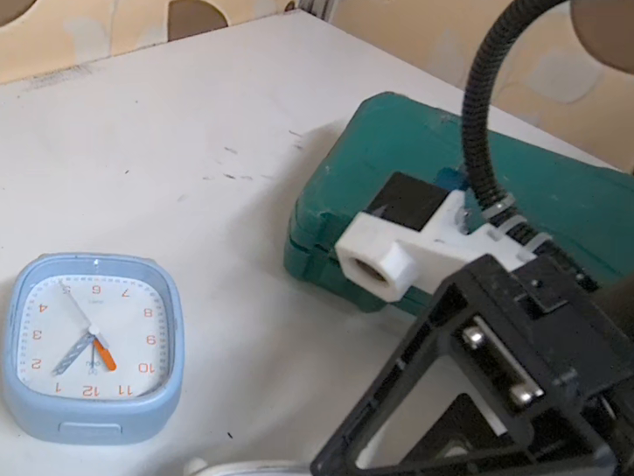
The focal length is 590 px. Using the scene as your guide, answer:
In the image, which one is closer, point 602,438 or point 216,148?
point 602,438

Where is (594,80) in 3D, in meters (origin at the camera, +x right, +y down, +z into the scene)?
(0.251, -0.140, 0.711)

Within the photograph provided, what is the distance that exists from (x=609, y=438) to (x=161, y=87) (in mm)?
464

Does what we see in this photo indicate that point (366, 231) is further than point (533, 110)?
No

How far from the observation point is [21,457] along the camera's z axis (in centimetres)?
24.8

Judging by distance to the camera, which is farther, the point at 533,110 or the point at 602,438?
the point at 533,110

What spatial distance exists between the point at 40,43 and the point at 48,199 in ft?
0.740

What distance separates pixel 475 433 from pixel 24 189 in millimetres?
326

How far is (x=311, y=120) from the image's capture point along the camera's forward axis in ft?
1.884

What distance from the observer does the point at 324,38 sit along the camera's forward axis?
2.371 ft

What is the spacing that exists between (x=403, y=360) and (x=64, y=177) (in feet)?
0.981

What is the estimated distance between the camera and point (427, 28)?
0.789 m

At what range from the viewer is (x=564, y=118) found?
0.736 m

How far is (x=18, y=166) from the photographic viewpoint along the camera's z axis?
0.408 metres

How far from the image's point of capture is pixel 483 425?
0.218 meters

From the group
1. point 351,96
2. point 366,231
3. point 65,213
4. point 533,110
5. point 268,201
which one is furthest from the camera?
point 533,110

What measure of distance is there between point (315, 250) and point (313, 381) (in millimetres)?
79

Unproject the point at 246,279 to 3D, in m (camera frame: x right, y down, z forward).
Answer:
(-0.047, 0.026, 0.390)

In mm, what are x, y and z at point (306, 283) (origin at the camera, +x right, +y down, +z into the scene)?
(-10, 29, 403)

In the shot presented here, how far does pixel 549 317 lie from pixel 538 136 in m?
0.485

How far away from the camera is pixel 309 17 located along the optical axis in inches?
30.05

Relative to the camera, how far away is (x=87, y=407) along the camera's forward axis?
241 millimetres

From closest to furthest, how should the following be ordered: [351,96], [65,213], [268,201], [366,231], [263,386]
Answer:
[366,231], [263,386], [65,213], [268,201], [351,96]
